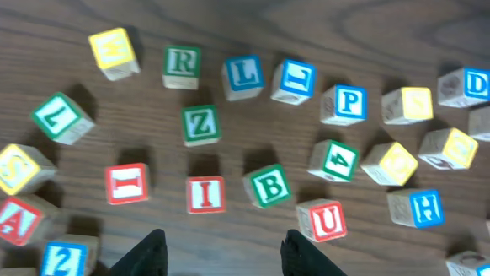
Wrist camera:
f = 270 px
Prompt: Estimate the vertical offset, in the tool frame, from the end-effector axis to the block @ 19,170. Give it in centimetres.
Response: 3.6 down

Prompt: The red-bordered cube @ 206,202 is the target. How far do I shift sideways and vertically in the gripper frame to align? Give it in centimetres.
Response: 1.2 to the left, 6.7 down

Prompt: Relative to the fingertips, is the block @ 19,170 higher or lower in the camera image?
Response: higher

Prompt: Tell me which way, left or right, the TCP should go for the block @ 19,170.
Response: left

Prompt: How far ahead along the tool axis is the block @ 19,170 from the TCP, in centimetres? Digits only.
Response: 11.1

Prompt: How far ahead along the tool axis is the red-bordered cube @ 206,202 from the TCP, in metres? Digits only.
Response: 0.113

